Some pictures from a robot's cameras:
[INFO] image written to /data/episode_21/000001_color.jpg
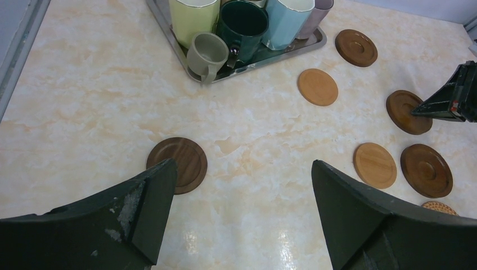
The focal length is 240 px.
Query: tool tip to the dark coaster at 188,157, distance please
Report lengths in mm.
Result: 244
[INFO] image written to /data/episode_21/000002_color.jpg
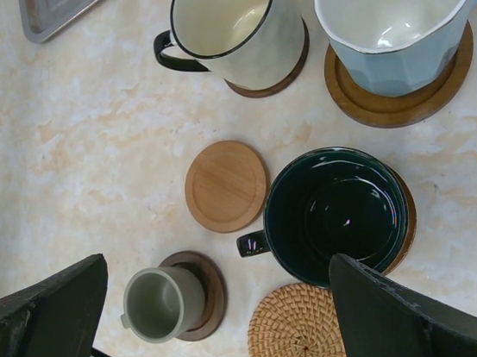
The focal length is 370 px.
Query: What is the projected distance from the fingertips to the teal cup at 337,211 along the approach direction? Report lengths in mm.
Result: 117
